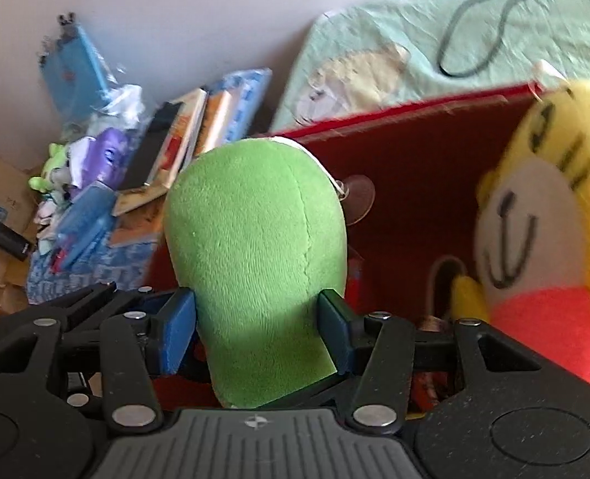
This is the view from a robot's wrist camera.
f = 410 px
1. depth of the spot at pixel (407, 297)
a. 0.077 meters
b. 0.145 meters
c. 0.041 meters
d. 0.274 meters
d
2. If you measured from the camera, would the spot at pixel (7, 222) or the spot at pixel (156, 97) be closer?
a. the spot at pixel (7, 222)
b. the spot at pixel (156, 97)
b
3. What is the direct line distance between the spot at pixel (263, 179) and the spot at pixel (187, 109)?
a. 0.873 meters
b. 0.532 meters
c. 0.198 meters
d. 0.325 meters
b
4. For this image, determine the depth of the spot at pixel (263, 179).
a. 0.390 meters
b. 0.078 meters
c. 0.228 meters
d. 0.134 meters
d
